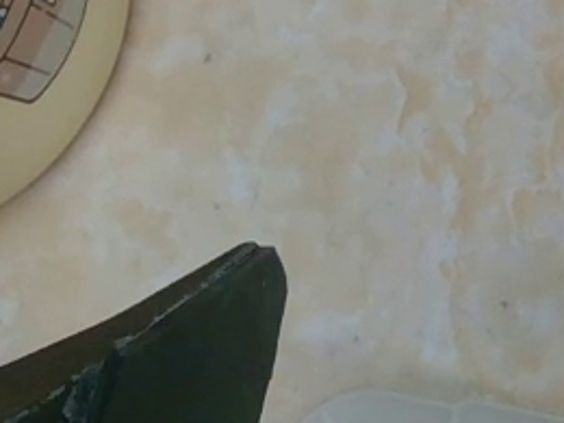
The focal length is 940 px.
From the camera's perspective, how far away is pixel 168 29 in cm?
42.1

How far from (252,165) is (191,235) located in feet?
0.118

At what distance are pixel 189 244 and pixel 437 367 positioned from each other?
11.4cm

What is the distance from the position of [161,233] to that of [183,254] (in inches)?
0.55

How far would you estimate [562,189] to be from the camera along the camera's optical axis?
0.329 metres

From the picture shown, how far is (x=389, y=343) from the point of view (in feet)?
1.142

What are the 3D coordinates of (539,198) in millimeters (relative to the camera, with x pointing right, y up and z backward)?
(92, 4, -332)

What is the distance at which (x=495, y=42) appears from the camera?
0.352 m

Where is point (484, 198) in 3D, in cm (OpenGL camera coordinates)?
(7.4, 0.4, -34.2)

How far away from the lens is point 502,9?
1.158 feet

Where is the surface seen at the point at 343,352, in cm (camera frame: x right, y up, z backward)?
(2.4, -5.2, -35.6)

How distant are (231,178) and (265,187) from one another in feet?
0.053

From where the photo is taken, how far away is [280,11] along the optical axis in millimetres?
398

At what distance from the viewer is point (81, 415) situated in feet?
0.318

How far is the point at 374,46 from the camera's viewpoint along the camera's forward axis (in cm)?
37.5

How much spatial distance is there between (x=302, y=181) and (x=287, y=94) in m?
0.037

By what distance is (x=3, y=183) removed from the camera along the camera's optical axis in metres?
0.405
